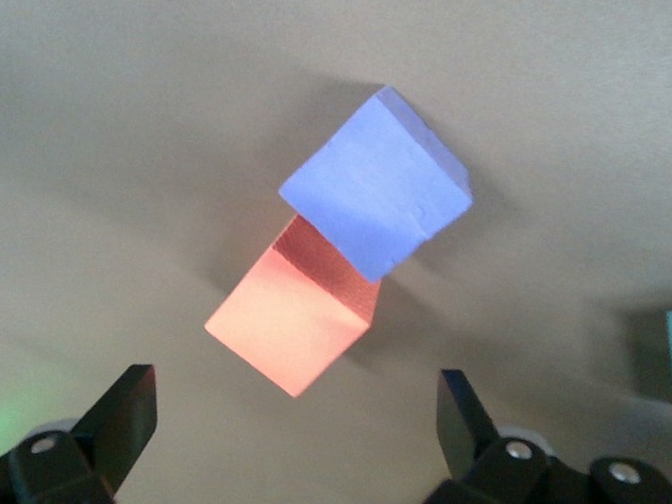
Input: what side of the purple block seen at [386, 185] is the gripper on, horizontally speaking, in this image?
Output: left
Input: Up or down: which image direction moves the gripper away from the purple block seen at [386, 185]?
Output: down
Input: in the photo, does the purple block seen at [386, 185] have to go down or up to get to the orange-red block seen at [303, 305]?
Output: down
